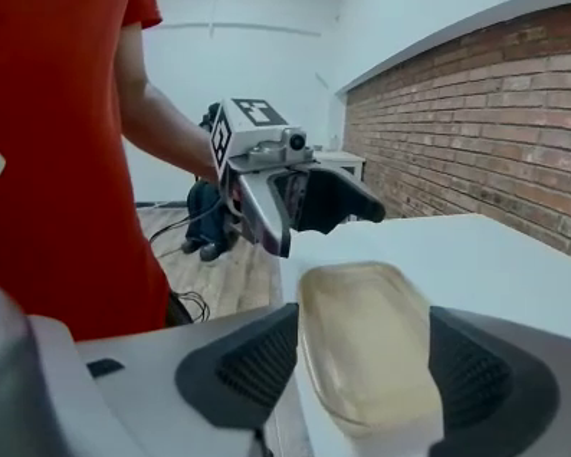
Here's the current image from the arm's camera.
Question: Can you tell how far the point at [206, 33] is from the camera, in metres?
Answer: 2.00

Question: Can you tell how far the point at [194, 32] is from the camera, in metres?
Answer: 1.99

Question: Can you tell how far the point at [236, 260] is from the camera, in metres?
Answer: 1.76

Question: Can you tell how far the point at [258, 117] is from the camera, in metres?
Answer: 0.22

